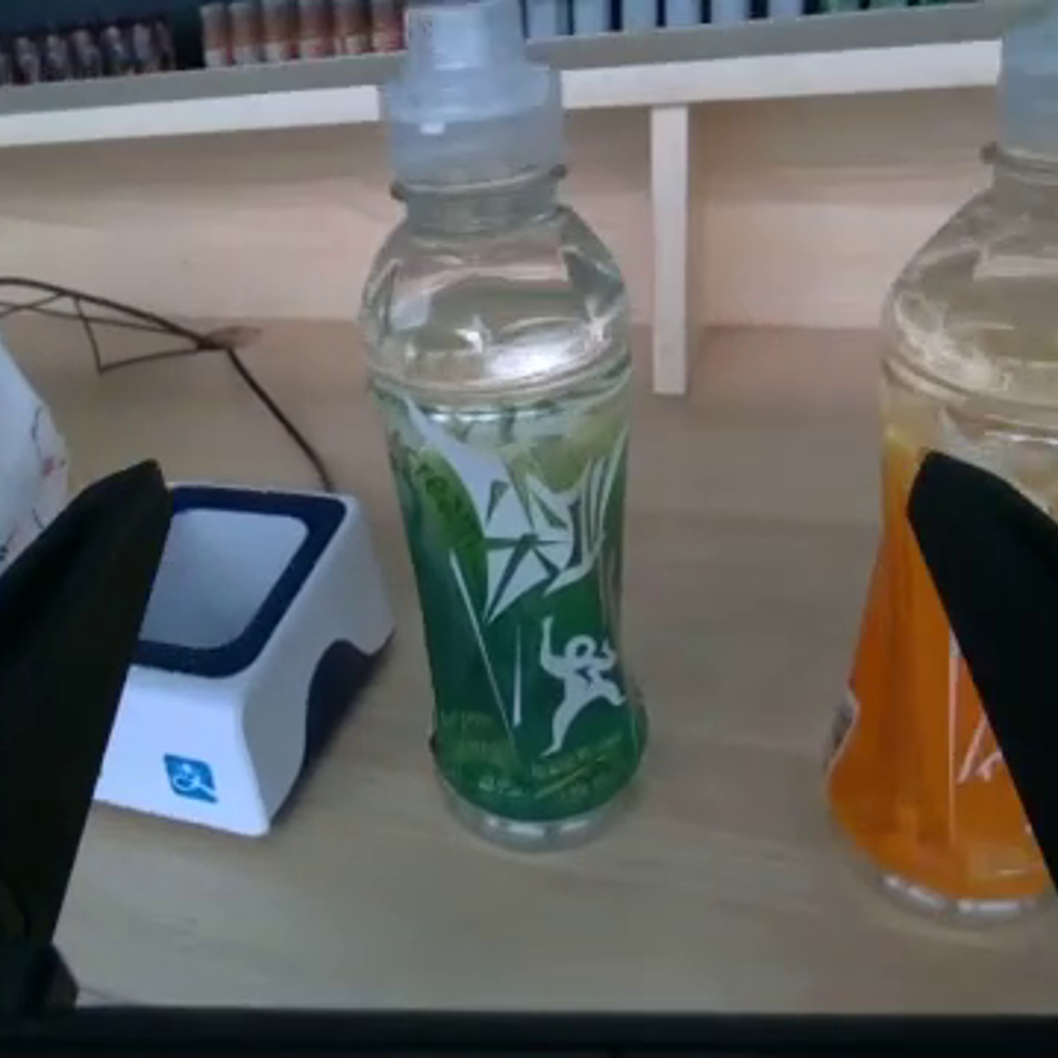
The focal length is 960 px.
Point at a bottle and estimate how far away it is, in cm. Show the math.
Pixel: (495, 304)
Opposite edges: (386, 431), (627, 417)
Apparent size = sqrt((627 - 386)^2 + (431 - 417)^2) = 241 px
Physical size ≈ 6.0 cm
Distance from the camera = focal length * physical size / apparent size = 960 * 6.0 / 241 = 23.9 cm
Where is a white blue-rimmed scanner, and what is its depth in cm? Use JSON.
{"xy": [265, 630], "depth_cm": 31.4}
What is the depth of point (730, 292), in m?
0.611
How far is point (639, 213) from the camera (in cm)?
61.8
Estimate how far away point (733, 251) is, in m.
0.594
